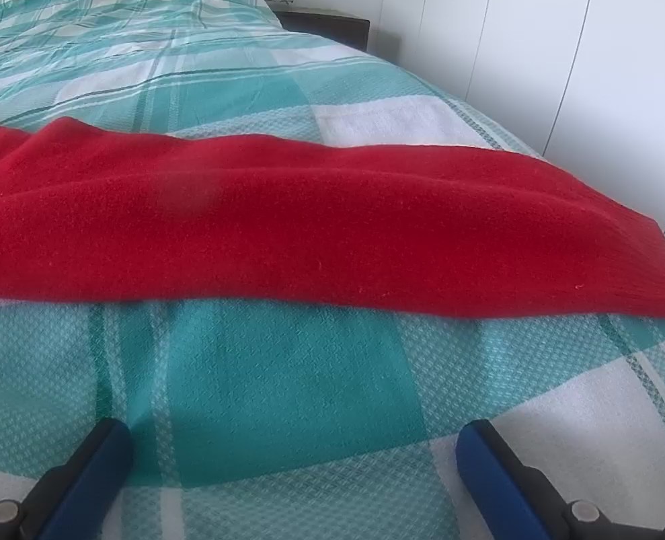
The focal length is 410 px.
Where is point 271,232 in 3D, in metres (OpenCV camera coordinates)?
(-0.018, -0.011, 0.123)

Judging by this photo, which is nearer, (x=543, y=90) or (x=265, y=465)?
(x=265, y=465)

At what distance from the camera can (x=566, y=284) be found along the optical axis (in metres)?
0.13

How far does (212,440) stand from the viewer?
9.8 cm

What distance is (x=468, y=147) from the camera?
171 millimetres

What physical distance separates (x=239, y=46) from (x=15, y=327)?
1.082 feet

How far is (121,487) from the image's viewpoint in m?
0.08

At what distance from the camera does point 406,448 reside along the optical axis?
10.0 centimetres

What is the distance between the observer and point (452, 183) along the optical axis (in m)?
0.13

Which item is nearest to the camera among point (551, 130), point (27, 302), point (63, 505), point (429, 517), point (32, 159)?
point (63, 505)

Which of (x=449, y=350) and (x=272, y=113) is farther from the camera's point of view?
(x=272, y=113)

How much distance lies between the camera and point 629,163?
0.67 meters

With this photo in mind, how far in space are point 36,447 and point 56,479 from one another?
0.03m

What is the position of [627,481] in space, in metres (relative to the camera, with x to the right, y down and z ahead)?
(0.092, 0.060, 0.089)

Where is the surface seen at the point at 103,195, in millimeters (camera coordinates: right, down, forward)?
(-76, -27, 123)

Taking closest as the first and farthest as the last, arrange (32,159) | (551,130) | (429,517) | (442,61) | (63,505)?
(63,505) → (429,517) → (32,159) → (551,130) → (442,61)

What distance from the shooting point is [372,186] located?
12.3cm

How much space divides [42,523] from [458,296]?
125 mm

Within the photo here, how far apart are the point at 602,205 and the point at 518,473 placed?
130 mm

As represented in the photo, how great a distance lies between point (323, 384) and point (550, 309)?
81 mm

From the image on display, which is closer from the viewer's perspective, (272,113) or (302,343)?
(302,343)

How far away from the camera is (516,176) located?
0.511ft

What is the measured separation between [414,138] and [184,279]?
0.418ft
